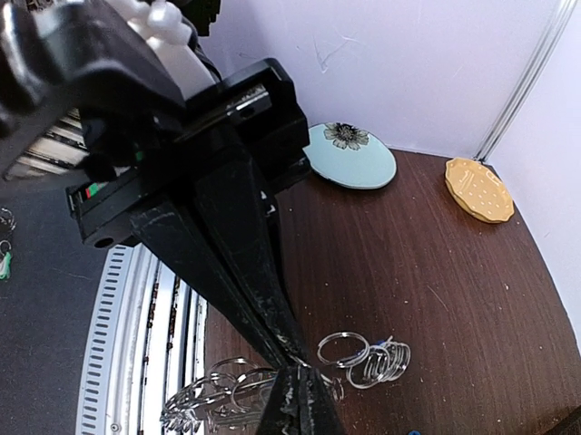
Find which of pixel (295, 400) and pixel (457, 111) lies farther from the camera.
Pixel (457, 111)
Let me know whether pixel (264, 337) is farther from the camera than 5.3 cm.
Yes
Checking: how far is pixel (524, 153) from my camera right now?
62.0 cm
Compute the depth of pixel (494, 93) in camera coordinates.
62.5 cm
